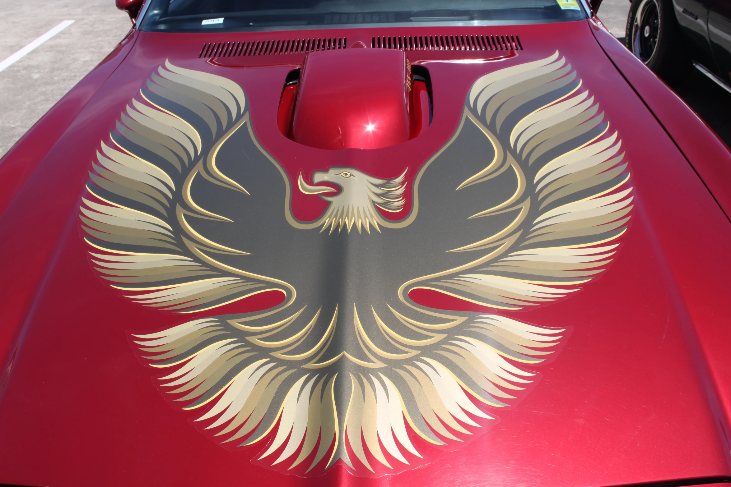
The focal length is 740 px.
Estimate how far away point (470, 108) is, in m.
1.884
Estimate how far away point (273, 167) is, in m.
1.731
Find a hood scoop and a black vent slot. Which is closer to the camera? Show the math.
Hood scoop: at (356, 101), depth ≈ 190.4 cm
Black vent slot: at (448, 42), depth ≈ 217.3 cm
Depths: 190.4 < 217.3
Closer: hood scoop
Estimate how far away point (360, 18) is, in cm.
228.2
